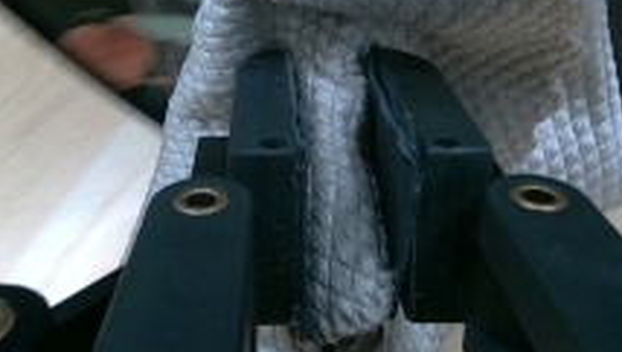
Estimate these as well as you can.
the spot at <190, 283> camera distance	6 centimetres
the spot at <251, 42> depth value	10 centimetres
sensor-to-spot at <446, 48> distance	10 centimetres
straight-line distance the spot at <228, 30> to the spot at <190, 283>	5 centimetres
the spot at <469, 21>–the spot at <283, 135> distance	4 centimetres
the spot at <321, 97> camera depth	10 centimetres
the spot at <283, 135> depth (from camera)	8 centimetres
